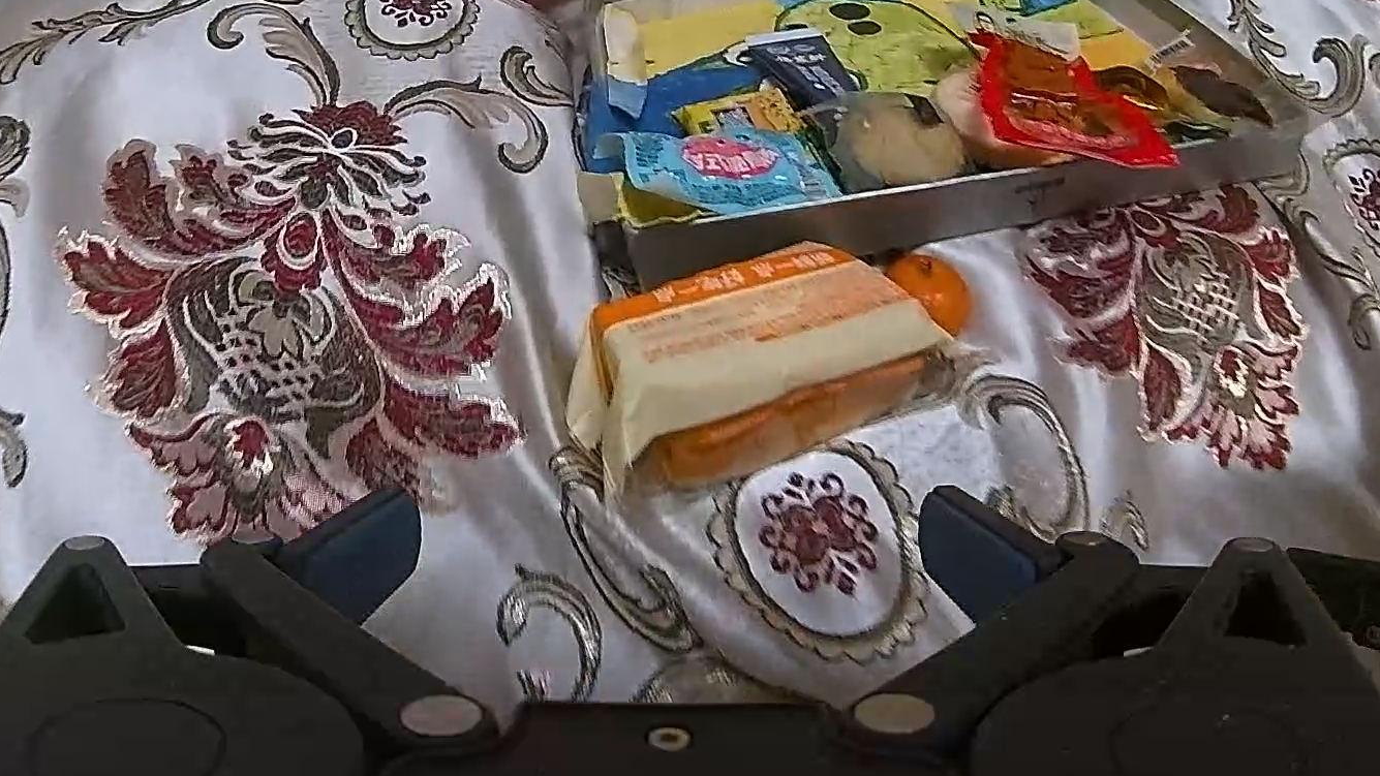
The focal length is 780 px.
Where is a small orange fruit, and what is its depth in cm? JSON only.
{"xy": [927, 278], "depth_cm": 27.4}
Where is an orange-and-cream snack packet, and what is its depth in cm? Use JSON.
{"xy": [714, 376], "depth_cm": 22.3}
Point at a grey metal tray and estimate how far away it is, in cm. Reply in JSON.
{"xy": [898, 217], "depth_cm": 28.4}
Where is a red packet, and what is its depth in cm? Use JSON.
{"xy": [1042, 100], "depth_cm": 31.1}
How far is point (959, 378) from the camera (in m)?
0.255
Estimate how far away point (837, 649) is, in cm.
19.9
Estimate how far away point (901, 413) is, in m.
0.247
